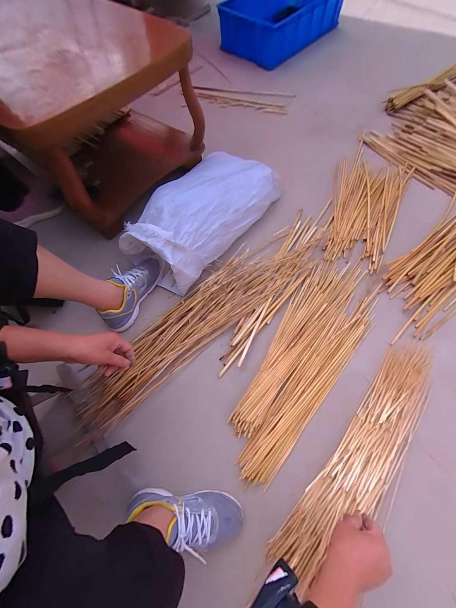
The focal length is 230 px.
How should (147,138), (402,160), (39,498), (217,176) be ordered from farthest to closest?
1. (147,138)
2. (402,160)
3. (217,176)
4. (39,498)

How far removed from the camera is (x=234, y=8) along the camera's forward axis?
40.92 inches

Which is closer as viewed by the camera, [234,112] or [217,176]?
[217,176]

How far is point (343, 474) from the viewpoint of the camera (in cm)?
51.7

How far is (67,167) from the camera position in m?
0.610

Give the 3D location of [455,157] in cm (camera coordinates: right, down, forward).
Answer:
(83.3, -53.9, 85.1)

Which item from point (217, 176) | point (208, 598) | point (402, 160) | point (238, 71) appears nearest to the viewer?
point (208, 598)

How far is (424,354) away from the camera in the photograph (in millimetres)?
620

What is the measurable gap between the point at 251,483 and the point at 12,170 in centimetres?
126.5

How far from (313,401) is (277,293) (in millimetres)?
310

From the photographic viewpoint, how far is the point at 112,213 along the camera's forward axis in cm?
77.3

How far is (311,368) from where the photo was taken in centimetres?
62.5

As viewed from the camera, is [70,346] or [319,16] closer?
[70,346]

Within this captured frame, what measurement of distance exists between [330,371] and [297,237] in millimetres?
437

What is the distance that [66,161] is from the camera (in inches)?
23.65

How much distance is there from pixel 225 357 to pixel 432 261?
0.715 m

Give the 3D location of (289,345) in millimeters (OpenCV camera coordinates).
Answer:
(168, 113, 633)

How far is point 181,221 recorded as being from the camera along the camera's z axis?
648 mm

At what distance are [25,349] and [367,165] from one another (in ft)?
3.856

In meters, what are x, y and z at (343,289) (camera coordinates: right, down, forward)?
(0.353, -0.044, 0.709)

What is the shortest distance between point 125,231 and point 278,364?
547mm

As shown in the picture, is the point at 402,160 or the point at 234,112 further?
the point at 234,112

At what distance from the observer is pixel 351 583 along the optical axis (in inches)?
12.09
